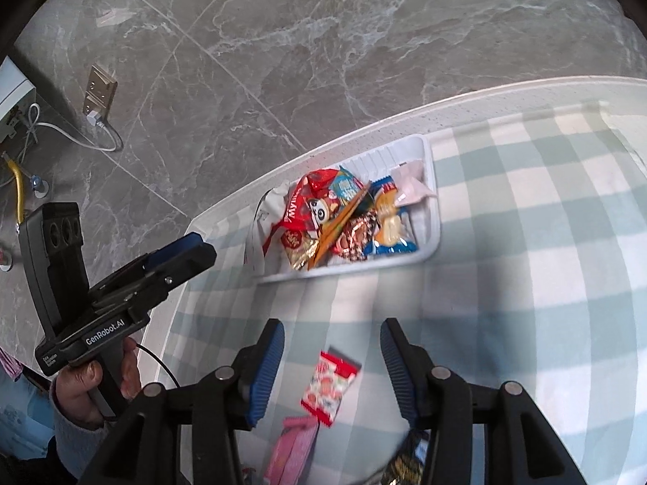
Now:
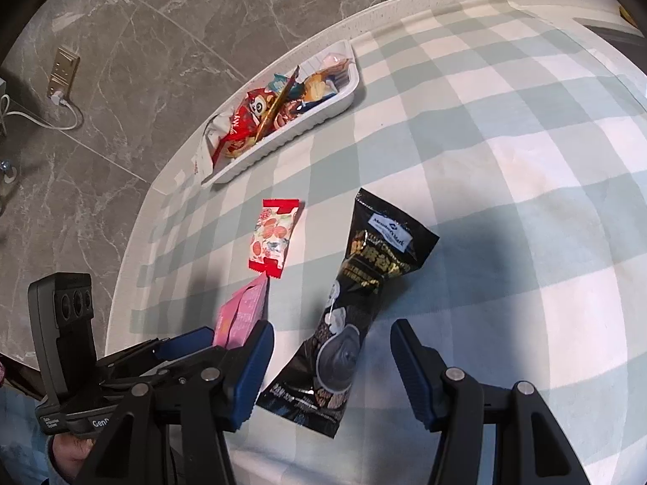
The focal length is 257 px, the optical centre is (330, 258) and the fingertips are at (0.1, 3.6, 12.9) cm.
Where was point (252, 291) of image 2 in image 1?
[305, 435]
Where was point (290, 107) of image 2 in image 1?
[356, 227]
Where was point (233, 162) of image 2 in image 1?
[287, 271]
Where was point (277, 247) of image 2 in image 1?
[331, 406]
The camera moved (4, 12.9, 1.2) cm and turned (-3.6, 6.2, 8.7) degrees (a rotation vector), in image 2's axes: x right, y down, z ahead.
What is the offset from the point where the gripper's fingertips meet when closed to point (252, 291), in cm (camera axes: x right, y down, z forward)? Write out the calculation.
In image 1: (305, 435)
Lens distortion: too large to triangulate
Estimated depth ≈ 19.3 cm
Right of the camera ≈ -6.1 cm
Down from the camera ≈ 2.6 cm
Offset = (right, down, depth) - fingertips = (-6.1, 2.6, 19.3) - (0.1, 3.6, 12.9) = (-6.2, -1.0, 6.4) cm
Between the fingers? no
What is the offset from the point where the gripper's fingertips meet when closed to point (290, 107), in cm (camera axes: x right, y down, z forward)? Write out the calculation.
In image 1: (356, 227)
Lens distortion: too large to triangulate
Estimated depth ≈ 26.3 cm
Right of the camera ≈ -4.7 cm
Down from the camera ≈ -17.8 cm
Offset = (right, down, depth) - fingertips = (-4.7, -17.8, 26.3) - (0.1, 3.6, 12.9) = (-4.8, -21.4, 13.4) cm
Between the fingers? no
